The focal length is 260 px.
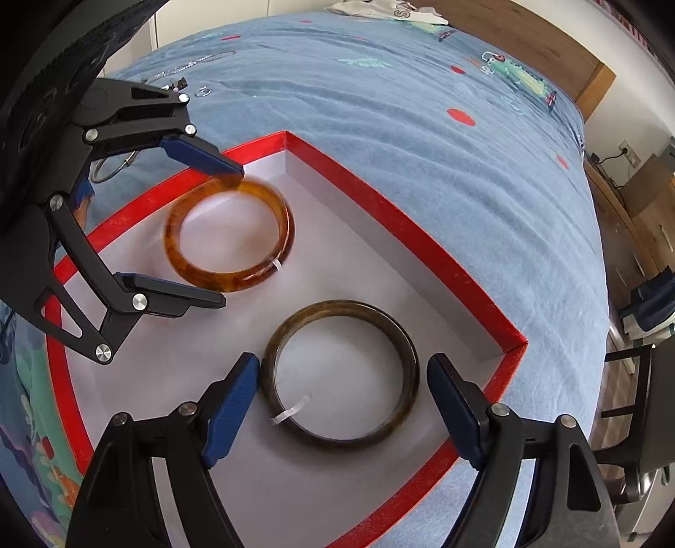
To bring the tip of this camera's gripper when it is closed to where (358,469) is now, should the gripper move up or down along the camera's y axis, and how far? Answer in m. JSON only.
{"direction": "down", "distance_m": 0.050}

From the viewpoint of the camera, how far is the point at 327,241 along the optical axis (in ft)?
0.498

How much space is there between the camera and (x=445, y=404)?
0.083 meters

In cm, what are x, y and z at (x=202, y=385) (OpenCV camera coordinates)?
(-7.1, 5.0, 11.1)

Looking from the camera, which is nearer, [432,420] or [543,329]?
[432,420]

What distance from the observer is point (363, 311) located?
130 millimetres

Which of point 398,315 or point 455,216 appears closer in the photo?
point 398,315

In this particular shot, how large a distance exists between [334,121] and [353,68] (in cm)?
19.6

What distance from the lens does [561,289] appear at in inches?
6.75

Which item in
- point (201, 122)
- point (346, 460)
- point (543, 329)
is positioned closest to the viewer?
point (346, 460)

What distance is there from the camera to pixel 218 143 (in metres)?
0.177

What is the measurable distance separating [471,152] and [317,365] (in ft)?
0.851

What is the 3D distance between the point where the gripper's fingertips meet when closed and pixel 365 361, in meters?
0.011

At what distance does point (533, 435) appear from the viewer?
0.055m

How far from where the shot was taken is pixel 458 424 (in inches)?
2.78

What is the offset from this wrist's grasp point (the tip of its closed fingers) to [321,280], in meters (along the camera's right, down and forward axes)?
(-0.013, -0.040, 0.012)

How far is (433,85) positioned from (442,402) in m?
0.470

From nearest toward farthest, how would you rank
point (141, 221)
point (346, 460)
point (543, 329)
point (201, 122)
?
point (346, 460), point (141, 221), point (543, 329), point (201, 122)

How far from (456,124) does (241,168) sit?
0.896 ft

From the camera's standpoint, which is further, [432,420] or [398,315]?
[398,315]

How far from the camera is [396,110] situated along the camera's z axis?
24.2cm

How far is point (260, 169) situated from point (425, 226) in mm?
121

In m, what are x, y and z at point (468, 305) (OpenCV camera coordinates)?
(0.064, 0.009, 0.121)

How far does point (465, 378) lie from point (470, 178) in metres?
0.178

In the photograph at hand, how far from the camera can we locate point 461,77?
0.411 meters

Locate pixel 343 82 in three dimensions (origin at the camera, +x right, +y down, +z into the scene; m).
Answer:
(0.000, -0.265, 0.260)

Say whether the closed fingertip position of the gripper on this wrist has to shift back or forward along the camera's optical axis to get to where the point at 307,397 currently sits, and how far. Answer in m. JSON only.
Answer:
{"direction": "back", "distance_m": 0.018}
